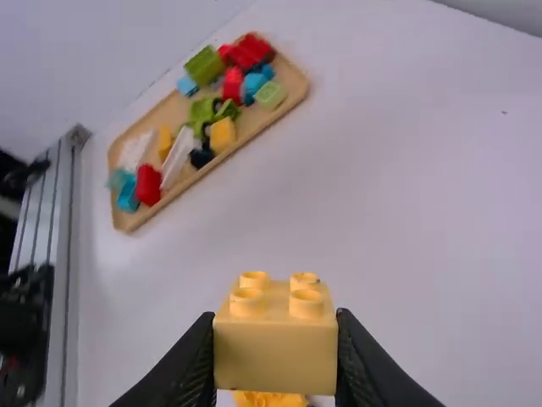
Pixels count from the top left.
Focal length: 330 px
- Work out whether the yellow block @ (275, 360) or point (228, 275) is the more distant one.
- point (228, 275)
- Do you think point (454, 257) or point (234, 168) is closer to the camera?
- point (454, 257)
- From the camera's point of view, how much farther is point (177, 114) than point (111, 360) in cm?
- 22.2 centimetres
